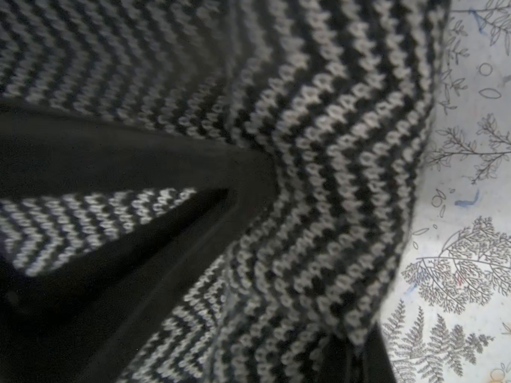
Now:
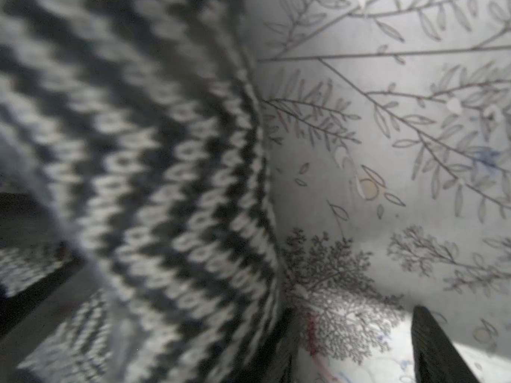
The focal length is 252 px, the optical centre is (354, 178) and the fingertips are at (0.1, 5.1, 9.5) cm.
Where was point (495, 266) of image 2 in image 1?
[442, 148]
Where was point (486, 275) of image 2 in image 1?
[438, 155]
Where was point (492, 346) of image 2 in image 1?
[443, 208]
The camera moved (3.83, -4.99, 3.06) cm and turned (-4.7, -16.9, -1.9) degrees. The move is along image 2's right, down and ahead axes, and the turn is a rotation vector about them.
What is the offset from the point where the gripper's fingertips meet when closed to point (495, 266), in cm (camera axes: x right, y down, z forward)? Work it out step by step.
Match in image 1: (442, 148)
Lens distortion: small
Without the rotation = (442, 148) rotated by (4.7, 16.9, 1.9) degrees = (542, 124)
Parallax in y = 124 - 266 = -142 px
Pixels from centre = 124 - 178 = -54 px
Depth = (focal length * move down - pixels from centre * move ahead) / parallax = (252 * (-4.99) - (-54) * 3.06) / (-142) = (-1257.48 - (-165.24)) / (-142) = -1092.24 / (-142) = 7.7 cm
Right of the camera ~ 4.3 cm
Down from the camera ~ 2.5 cm
Offset = (right, down, depth) - fingertips = (4.3, 2.5, 7.7) - (0.1, 5.1, 9.5) = (4.2, -2.6, -1.8) cm
Between the fingers? no
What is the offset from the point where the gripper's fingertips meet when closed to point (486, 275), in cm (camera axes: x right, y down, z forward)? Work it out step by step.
Match in image 1: (438, 155)
Lens distortion: small
Without the rotation = (438, 155) rotated by (4.7, 16.9, 1.9) degrees = (536, 133)
Parallax in y = 133 - 275 = -142 px
Pixels from centre = 133 - 178 = -45 px
Depth = (focal length * move down - pixels from centre * move ahead) / parallax = (252 * (-4.99) - (-45) * 3.06) / (-142) = (-1257.48 - (-137.7)) / (-142) = -1119.78 / (-142) = 7.9 cm
Right of the camera ~ 4.1 cm
Down from the camera ~ 2.8 cm
Offset = (right, down, depth) - fingertips = (4.1, 2.8, 7.9) - (0.1, 5.1, 9.5) = (4.0, -2.3, -1.6) cm
Between the fingers? no
